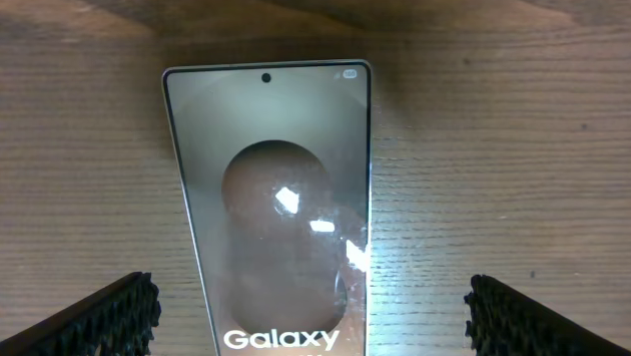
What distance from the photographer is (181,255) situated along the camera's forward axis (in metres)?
0.154

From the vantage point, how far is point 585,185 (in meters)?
0.149

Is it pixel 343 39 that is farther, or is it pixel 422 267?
pixel 422 267

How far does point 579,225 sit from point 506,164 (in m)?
0.054

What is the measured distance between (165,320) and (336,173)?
0.119 metres

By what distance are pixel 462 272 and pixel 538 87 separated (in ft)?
0.304

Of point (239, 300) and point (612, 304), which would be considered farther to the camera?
point (612, 304)

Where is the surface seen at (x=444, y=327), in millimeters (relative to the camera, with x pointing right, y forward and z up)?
(70, 176, -82)

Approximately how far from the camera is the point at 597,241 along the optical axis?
16.0cm

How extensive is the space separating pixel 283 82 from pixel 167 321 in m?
0.135

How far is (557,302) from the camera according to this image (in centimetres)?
17.3

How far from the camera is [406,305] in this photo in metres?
0.170

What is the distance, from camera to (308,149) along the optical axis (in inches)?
5.03

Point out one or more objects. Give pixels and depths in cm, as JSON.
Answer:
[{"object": "phone", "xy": [312, 333], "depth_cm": 16.1}]

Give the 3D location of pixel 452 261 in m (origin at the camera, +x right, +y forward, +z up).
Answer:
(0.068, 0.161, -0.041)

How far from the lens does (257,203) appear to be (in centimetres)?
13.5

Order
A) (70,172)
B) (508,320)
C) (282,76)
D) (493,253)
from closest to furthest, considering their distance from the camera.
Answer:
(508,320)
(282,76)
(70,172)
(493,253)

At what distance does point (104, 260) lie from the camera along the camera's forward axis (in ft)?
0.504
